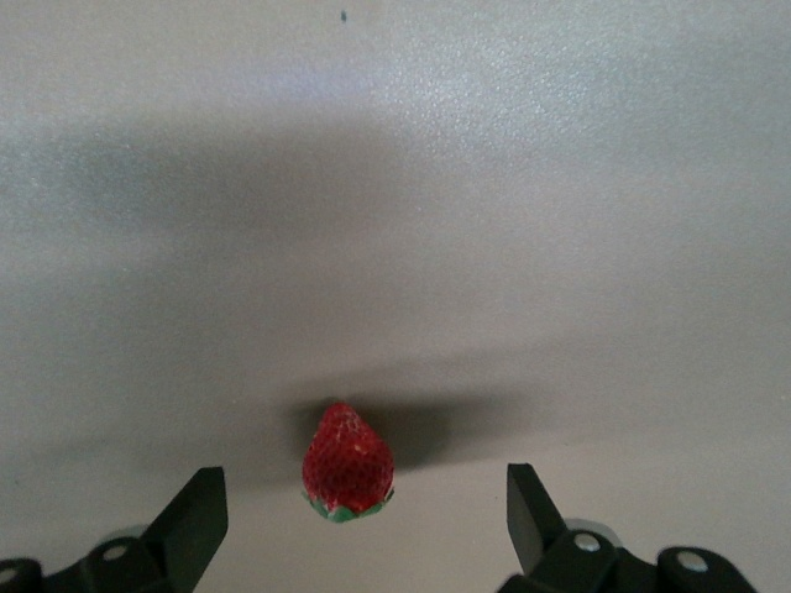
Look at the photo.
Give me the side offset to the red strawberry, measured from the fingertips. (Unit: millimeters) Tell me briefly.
6 mm to the left or so.
